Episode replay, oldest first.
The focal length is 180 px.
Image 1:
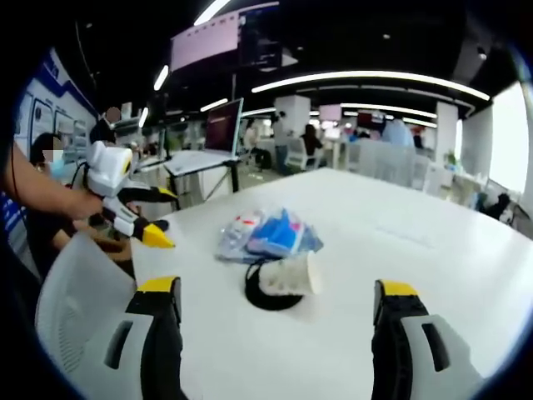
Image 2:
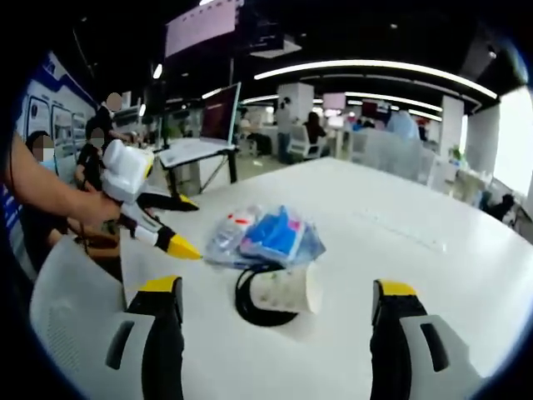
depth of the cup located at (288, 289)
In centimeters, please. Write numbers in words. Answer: eighteen centimetres
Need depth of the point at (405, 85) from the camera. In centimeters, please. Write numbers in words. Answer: three hundred thirty-eight centimetres
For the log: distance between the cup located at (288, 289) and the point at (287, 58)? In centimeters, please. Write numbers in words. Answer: four hundred ninety-two centimetres
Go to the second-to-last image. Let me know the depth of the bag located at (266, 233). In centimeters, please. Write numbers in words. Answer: thirty-seven centimetres
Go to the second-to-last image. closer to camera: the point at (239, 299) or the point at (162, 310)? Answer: the point at (162, 310)
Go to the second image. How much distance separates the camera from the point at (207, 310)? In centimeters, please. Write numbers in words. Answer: twenty-two centimetres
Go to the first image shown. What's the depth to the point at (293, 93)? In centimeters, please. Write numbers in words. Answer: five hundred eighteen centimetres
